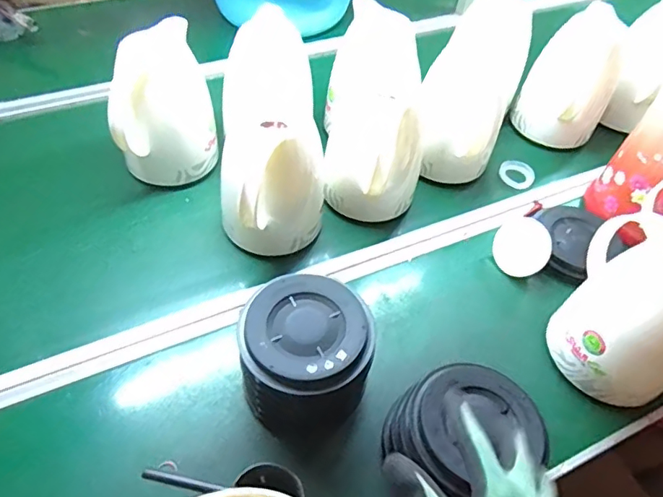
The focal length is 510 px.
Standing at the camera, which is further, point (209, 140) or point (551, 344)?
point (209, 140)

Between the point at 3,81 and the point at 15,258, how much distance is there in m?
0.543

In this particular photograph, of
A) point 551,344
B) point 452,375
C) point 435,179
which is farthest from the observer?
point 435,179

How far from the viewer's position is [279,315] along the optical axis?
55.2cm

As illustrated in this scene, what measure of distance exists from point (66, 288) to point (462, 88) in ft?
2.205

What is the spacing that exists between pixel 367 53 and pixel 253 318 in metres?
0.517

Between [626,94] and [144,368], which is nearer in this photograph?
[144,368]

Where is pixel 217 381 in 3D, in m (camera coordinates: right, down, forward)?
(-0.143, 0.167, 0.632)

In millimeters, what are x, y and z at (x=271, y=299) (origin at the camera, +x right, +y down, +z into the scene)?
(-67, 56, 560)

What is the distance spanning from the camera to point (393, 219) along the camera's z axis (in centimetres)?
83.4

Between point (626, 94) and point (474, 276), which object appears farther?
point (626, 94)

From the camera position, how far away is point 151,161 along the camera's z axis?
0.772m

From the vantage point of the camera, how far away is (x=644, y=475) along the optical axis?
132.9 centimetres

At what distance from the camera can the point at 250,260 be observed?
0.765m

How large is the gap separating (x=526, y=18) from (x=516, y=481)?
84.8 centimetres

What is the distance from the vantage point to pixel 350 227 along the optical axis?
82.1cm

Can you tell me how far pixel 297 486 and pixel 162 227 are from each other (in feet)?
1.435

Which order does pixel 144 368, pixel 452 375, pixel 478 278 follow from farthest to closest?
pixel 478 278
pixel 144 368
pixel 452 375

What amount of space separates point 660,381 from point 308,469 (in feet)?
1.455

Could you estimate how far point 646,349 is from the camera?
0.603 metres

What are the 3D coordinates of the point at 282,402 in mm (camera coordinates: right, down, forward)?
(-60, 188, 617)

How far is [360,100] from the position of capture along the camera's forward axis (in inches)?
33.50

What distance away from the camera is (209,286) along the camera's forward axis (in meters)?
0.729
